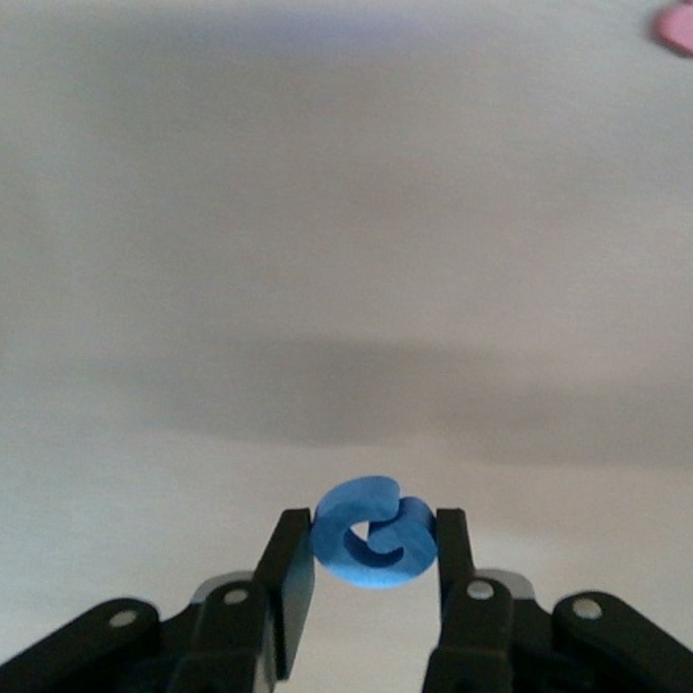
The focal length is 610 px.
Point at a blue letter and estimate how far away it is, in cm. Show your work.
Location: (374, 532)
Edges: (312, 532), (434, 532)
Size in the image = 434 - 312 = 122 px
True size ≈ 2.9 cm
Distance from the camera = focal length * true size / size in the image = 610 * 2.9 / 122 = 14.5 cm
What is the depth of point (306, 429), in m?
0.220
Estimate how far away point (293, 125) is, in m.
0.169
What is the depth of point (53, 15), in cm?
15.7
